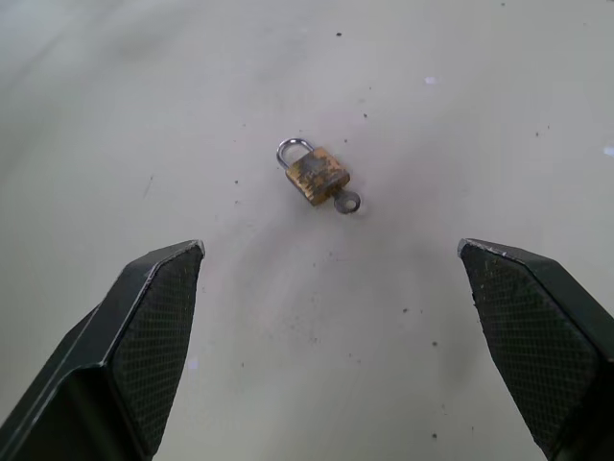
Q1. Estimate the distance between the camera and the brass padlock at [316, 173].
(A) 18 cm
(B) 9 cm
(C) 5 cm
(D) 35 cm
A1. A

Q2. How far into the scene is the surface at [484, 247], counting from the camera?
(A) 20 cm
(B) 9 cm
A2. B

Q3. Which of the surface at [567, 403] and the surface at [264, 356] is at the front, depth-wise?
(A) the surface at [567, 403]
(B) the surface at [264, 356]
A3. A

Q4. How far away does the surface at [575, 361] sit from the point where this was shot?
(A) 6 cm
(B) 10 cm
A4. A

Q5. Tell me the distance from the viewpoint to the surface at [128, 362].
(A) 9 cm
(B) 6 cm
A5. B

Q6. depth of the surface at [580, 303]
(A) 4 cm
(B) 6 cm
(C) 10 cm
A6. B

